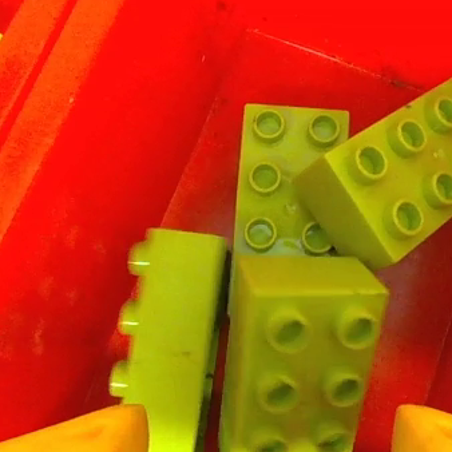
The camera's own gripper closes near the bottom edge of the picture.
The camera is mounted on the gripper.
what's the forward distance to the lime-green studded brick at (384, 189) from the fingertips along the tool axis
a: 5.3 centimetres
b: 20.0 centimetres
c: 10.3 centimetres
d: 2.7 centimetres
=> a: 5.3 centimetres
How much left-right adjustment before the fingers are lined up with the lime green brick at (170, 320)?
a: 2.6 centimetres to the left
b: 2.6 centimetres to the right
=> a: 2.6 centimetres to the left
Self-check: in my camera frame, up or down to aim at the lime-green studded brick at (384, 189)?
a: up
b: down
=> a: up
